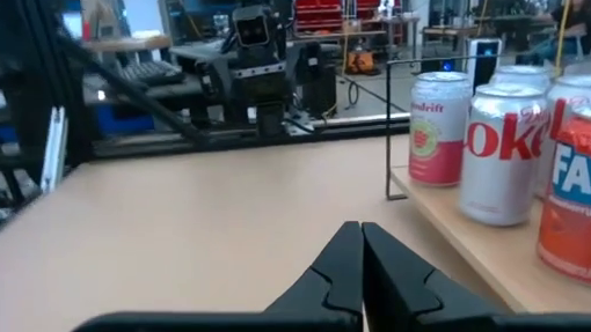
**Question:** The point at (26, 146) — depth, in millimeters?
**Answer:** 721

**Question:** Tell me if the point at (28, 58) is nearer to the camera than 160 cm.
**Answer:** Yes

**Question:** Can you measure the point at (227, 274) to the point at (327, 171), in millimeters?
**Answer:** 278

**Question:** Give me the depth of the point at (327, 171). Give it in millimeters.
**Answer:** 607

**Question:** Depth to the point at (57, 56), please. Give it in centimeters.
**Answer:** 66.9

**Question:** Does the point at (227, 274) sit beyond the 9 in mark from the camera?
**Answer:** Yes

